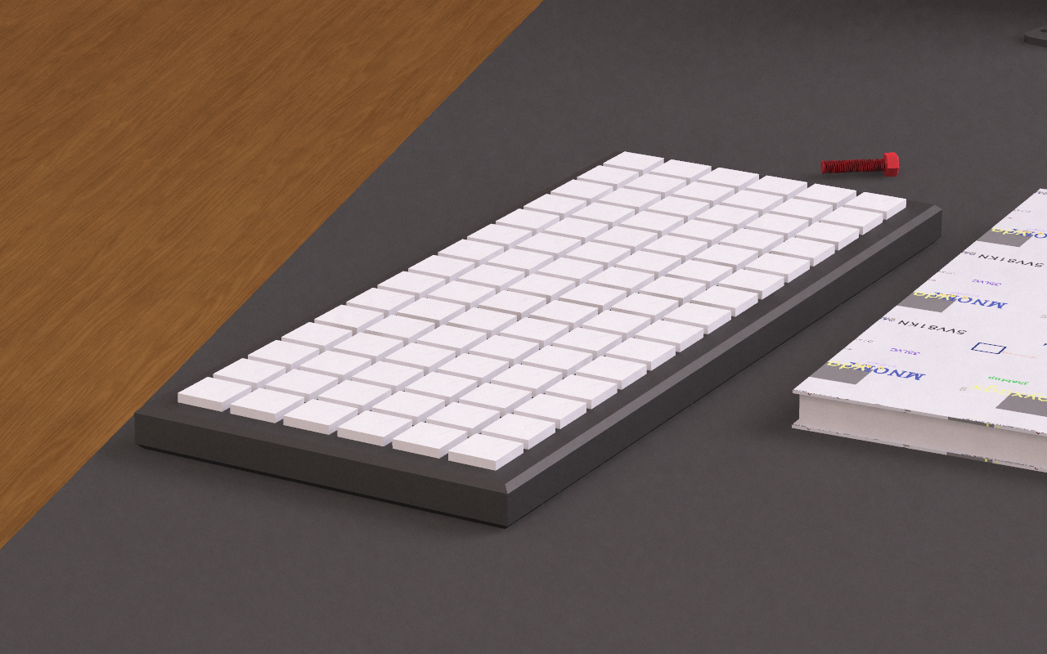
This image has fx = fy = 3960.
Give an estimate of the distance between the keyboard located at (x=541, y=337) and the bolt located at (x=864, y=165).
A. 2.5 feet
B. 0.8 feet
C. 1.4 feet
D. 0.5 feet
B. 0.8 feet

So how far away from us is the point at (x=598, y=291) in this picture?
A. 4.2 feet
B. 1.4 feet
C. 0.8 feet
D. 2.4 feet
A. 4.2 feet

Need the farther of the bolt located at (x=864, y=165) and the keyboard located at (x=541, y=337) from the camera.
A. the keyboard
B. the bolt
B. the bolt

